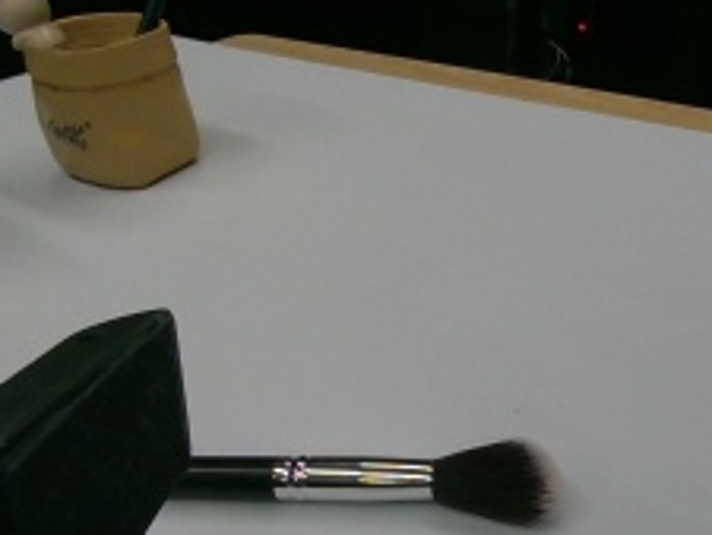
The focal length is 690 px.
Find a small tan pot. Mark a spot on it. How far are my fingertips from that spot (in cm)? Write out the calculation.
Where the fingertips would meet: at (511, 347), depth ≈ 11.2 cm
Small tan pot: at (112, 99), depth ≈ 35.0 cm
Forward = object depth - fingertip depth = 35.0 - 11.2 = 23.8 cm
Right of the fingertips ≈ -18.5 cm
Down from the fingertips ≈ -11.2 cm
Distance = √(forward² + right² + down²) = √(23.8² + (-18.5)² + (-11.2)²) = 32.2 cm
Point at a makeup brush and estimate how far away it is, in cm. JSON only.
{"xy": [495, 482], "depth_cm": 18.1}
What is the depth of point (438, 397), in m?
0.233
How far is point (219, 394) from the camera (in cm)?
23.8
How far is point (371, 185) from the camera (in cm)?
36.9
